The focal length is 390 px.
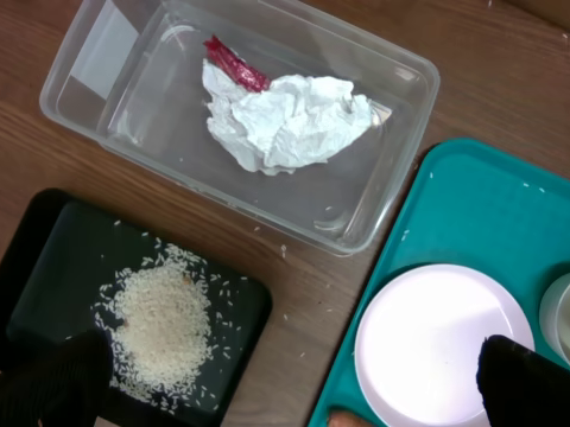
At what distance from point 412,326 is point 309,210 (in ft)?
0.550

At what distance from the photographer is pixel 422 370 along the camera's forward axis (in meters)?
0.407

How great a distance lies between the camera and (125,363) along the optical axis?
16.50 inches

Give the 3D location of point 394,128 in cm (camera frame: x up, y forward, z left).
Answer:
(9.4, 42.6, -12.2)

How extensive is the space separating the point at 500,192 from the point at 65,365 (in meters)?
0.448

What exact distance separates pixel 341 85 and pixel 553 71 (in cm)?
25.3

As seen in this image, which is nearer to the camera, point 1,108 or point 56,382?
point 56,382

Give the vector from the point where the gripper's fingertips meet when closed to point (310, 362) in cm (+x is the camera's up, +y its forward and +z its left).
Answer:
(-12.8, 32.2, -2.6)

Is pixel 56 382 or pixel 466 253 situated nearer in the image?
pixel 56 382

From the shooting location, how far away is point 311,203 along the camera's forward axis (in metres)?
0.424

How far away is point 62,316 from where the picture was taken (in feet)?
1.397

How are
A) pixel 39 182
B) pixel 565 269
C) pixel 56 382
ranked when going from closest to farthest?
1. pixel 56 382
2. pixel 565 269
3. pixel 39 182

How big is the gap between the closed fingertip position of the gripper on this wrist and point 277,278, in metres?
0.332

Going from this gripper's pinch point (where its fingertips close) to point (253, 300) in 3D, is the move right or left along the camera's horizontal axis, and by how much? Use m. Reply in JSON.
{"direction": "left", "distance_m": 0.036}

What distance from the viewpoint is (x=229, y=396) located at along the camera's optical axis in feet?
1.348

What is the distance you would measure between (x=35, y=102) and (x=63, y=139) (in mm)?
56

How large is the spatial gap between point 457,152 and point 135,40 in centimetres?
37.3

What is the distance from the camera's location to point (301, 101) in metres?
0.389

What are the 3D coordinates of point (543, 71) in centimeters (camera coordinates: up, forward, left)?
(16.4, 43.3, -29.9)

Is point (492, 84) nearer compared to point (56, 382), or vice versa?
point (56, 382)

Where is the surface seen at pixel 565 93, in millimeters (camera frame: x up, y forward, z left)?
(139, 430, -324)

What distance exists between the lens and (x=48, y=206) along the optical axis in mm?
420

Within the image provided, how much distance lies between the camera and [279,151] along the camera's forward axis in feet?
1.252

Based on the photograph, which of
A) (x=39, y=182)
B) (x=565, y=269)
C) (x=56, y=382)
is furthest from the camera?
(x=39, y=182)

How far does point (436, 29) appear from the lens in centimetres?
44.1

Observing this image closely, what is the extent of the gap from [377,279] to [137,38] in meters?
0.367

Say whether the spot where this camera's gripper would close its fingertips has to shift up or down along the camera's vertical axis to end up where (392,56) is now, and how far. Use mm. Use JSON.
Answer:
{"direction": "up", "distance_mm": 173}
